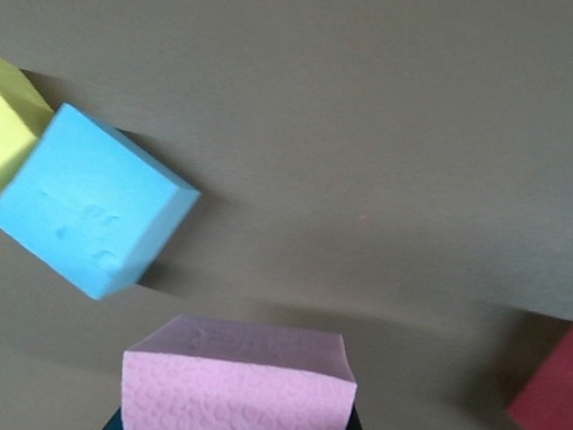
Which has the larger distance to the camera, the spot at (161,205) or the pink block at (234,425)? The spot at (161,205)
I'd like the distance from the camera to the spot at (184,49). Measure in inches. 11 inches
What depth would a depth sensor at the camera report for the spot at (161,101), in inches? 11 inches
